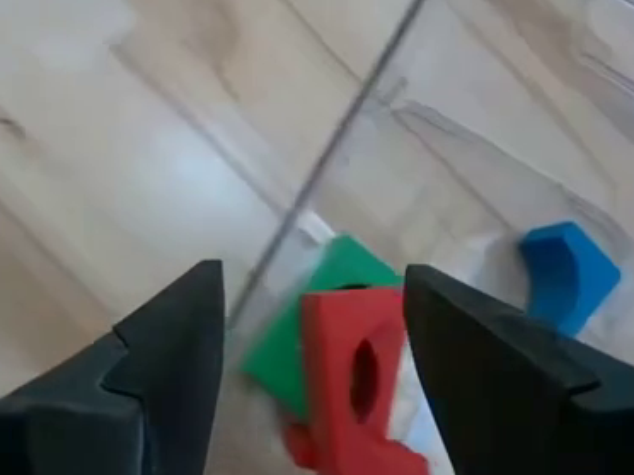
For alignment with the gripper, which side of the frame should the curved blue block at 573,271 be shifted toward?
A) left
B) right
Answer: A
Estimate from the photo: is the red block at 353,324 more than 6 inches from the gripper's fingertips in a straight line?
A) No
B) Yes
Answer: A
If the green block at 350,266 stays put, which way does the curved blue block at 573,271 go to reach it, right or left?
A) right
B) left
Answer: B
